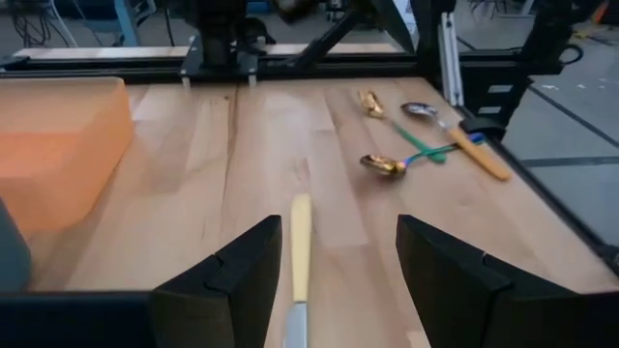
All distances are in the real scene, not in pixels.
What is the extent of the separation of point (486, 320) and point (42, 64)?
27.42 inches

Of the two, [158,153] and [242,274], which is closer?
[242,274]

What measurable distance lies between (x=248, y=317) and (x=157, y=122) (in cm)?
41.4

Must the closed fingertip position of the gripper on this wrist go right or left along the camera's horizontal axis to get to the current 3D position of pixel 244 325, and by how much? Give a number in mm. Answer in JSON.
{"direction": "left", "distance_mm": 25}

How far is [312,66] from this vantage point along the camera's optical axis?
1.744ft

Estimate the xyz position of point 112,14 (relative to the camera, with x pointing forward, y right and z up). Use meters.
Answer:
(1.846, -1.190, 0.966)

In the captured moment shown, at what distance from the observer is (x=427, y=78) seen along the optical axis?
1.823 ft

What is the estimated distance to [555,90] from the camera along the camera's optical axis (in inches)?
90.27

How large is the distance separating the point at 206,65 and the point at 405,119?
1.067 feet

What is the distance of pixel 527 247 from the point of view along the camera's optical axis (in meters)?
0.28

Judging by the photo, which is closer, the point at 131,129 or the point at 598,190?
the point at 131,129

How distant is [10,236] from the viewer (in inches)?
8.61

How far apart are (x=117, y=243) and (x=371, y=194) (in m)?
0.24

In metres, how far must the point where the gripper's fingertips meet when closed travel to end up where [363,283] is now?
0.16

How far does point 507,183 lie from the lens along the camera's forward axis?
0.35m

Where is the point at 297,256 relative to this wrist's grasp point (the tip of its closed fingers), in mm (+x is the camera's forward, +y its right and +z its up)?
(148, -22, -47)

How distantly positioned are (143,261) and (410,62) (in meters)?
0.53

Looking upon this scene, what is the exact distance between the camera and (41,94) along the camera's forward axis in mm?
367

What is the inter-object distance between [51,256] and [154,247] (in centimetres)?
8.2

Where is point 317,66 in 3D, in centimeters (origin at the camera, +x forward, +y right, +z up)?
(53.4, 1.0, 18.9)

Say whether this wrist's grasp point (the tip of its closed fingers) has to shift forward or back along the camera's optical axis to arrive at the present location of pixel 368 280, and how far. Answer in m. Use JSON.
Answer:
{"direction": "forward", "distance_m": 0.142}

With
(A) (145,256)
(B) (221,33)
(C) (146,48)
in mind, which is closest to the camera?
(A) (145,256)

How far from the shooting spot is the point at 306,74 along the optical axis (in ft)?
1.75

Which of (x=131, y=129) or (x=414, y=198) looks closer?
(x=414, y=198)

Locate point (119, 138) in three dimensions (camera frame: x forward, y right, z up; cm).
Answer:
(35.4, -21.9, 4.3)

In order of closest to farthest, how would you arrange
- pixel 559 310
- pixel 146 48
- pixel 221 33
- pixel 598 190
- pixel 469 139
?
pixel 559 310
pixel 469 139
pixel 221 33
pixel 146 48
pixel 598 190

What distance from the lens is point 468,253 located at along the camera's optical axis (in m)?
0.07
